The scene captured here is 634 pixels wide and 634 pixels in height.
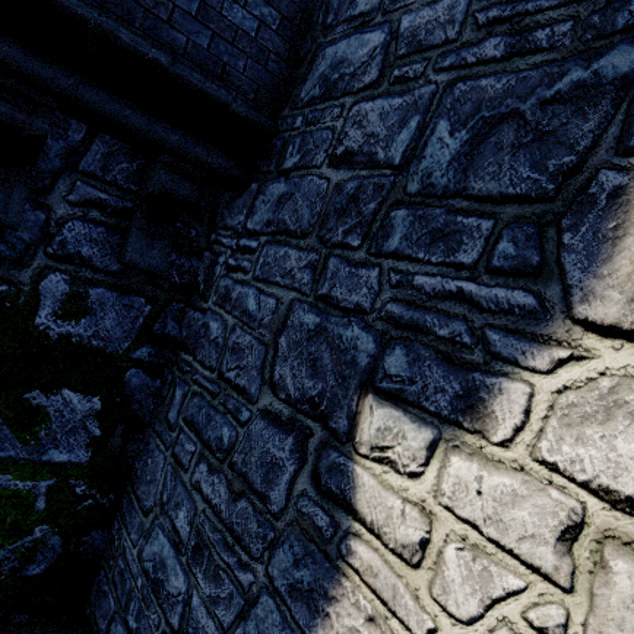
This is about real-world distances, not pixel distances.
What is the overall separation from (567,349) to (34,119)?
3.06 metres

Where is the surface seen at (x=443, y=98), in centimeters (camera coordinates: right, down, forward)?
(59, -103, 234)

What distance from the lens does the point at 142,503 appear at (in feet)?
12.2

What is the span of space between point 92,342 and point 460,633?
3.18 metres

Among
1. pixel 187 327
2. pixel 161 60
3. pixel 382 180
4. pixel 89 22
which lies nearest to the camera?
pixel 382 180

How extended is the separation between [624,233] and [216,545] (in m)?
2.64

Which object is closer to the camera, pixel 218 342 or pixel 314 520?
pixel 314 520

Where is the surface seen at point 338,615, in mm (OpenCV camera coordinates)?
(92, 1327, 1982)

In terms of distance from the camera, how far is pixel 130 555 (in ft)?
12.0

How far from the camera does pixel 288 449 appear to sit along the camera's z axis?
8.27 feet

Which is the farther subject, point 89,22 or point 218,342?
point 218,342

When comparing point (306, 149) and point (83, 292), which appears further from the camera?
point (83, 292)

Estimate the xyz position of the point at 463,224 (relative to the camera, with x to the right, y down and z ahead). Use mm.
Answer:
(618, -385, 2053)

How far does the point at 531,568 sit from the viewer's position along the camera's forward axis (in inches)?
58.4

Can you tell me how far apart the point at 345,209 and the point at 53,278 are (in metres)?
2.21

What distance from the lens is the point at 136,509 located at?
378 centimetres

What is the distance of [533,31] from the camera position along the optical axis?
6.74ft

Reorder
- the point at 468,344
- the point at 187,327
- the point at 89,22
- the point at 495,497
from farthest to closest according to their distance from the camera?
the point at 187,327
the point at 89,22
the point at 468,344
the point at 495,497

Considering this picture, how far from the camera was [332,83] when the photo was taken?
3119 millimetres

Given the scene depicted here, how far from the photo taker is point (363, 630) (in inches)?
73.7

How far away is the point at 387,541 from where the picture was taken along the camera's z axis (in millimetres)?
1901

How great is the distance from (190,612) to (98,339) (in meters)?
2.11

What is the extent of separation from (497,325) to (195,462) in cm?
235
